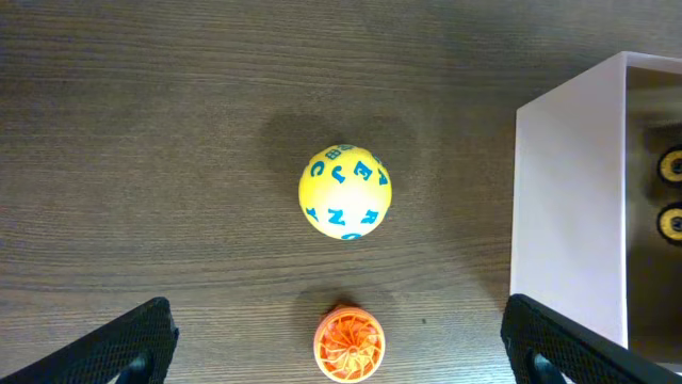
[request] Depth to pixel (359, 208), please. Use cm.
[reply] It's 22.3 centimeters away.
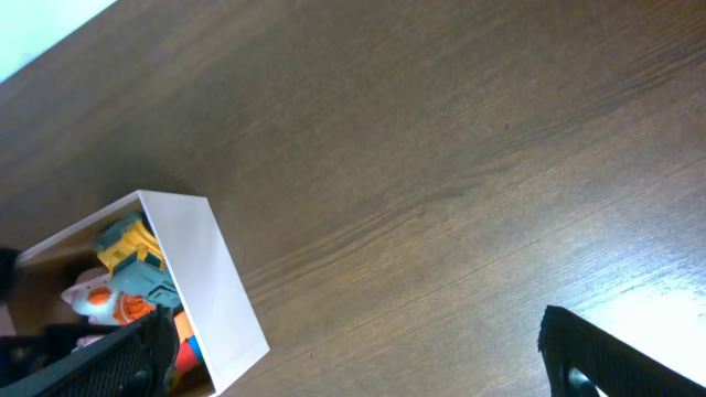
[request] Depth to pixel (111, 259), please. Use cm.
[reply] It's 33.3 centimeters away.
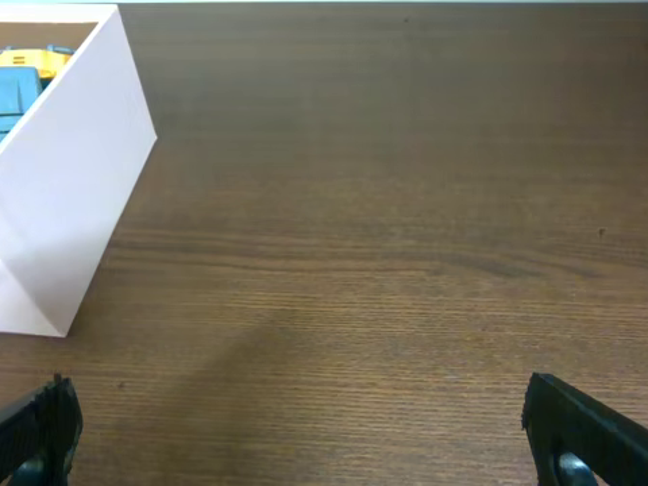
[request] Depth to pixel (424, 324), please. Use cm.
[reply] It's 25.0 centimeters away.
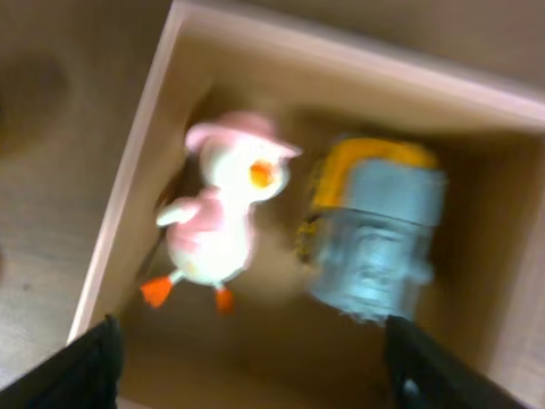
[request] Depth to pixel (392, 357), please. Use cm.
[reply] It's 9.0 centimeters away.
